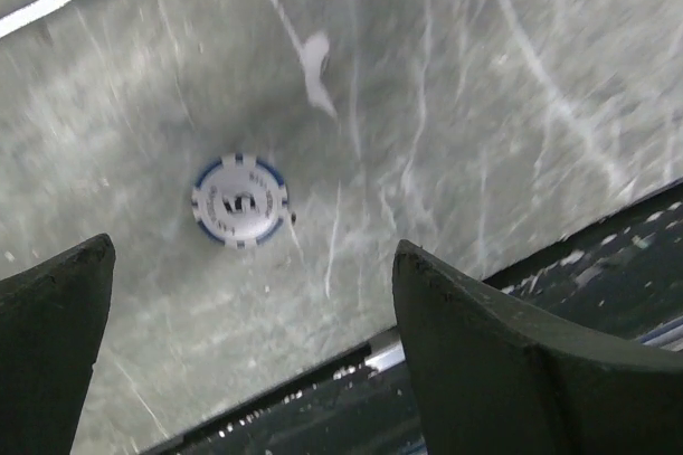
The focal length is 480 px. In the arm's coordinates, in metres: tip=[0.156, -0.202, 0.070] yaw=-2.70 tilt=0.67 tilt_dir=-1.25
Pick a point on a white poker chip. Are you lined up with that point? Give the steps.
White poker chip: at (239, 192)
Spot straight below the gripper: (246, 201)
Error right in the picture ≈ -0.003 m
Error up in the picture ≈ 0.004 m
Picture right, in the arm's axes = (cos(yaw), sin(yaw)) = (cos(-2.70), sin(-2.70)) = (-0.904, -0.427)
Picture up, in the arm's axes = (-sin(yaw), cos(yaw)) = (0.427, -0.904)
Move = error right · picture right + error up · picture up = -0.003 · (-0.904, -0.427) + 0.004 · (0.427, -0.904) = (0.004, -0.002) m
Target = tip + move = (0.156, -0.202) + (0.004, -0.002) = (0.160, -0.204) m
Distance to move = √(0.004² + (-0.002)²) = 0.004 m
Lined up (within 0.02 m)? 0.004 < 0.02, so yes
